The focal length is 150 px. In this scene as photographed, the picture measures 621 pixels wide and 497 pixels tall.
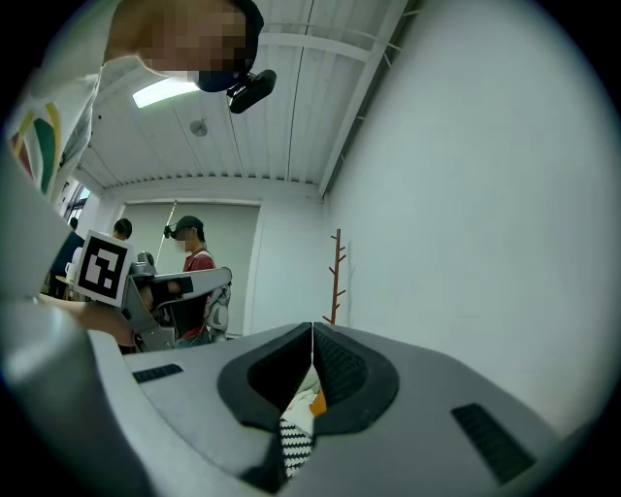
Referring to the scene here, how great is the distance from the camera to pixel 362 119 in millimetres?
1268

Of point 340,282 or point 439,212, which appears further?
point 340,282

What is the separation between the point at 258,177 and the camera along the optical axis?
2.30 metres

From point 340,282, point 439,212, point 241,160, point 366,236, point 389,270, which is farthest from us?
point 241,160

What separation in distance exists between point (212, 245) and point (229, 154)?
140.0 centimetres

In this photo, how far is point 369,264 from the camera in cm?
105.7

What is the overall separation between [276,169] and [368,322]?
7.776 ft

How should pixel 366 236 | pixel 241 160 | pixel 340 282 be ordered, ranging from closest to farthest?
pixel 366 236 → pixel 340 282 → pixel 241 160

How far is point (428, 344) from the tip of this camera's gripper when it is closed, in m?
0.72

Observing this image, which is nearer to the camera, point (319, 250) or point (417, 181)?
point (417, 181)

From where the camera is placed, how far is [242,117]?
129.8cm

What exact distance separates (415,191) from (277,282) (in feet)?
5.89

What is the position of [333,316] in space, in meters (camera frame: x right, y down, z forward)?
(0.148, 0.555, 1.129)

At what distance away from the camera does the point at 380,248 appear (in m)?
0.94

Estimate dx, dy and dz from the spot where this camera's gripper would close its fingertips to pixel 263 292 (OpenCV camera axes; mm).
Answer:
(-670, 529, 1736)

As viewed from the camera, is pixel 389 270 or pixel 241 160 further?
pixel 241 160

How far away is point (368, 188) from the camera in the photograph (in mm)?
1153

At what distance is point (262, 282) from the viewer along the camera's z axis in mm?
1879

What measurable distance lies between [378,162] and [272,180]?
1916mm

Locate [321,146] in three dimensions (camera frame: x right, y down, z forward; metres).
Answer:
(0.089, -1.362, 1.736)

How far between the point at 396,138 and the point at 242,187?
2332mm

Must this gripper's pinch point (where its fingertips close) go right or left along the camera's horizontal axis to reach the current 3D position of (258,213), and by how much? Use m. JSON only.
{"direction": "left", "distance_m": 0.923}

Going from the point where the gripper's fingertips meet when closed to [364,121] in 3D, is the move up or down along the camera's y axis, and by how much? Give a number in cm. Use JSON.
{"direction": "up", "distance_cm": 138.0}

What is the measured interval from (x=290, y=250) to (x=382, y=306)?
4.912 ft

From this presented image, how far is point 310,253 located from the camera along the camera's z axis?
6.974 ft

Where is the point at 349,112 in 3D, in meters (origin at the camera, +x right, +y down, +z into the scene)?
(0.342, -1.339, 1.125)

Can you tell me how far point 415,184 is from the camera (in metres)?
0.65
